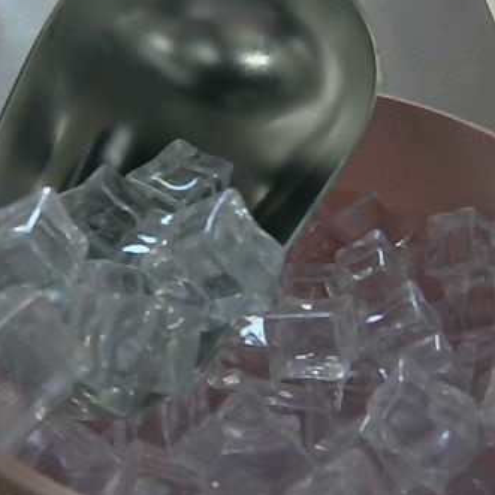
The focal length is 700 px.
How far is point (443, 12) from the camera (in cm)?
54.6
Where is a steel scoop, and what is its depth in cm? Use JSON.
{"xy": [216, 41], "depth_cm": 22.4}
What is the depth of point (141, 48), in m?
0.22
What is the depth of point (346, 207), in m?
0.27
